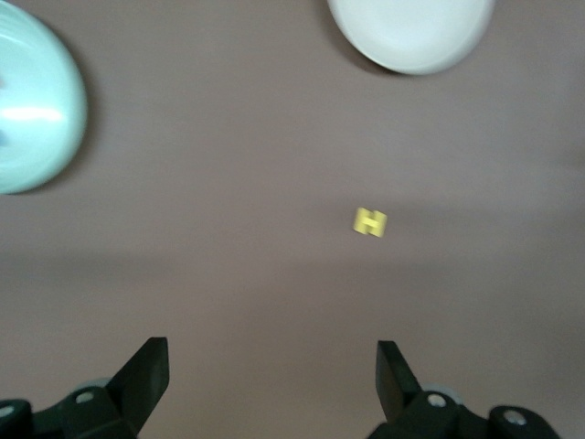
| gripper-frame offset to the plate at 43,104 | Left 26.8 centimeters / up 17.3 centimeters / forward 23.8 centimeters. |
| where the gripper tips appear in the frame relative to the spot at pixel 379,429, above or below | Above. |
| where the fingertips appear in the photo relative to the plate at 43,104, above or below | Below. |
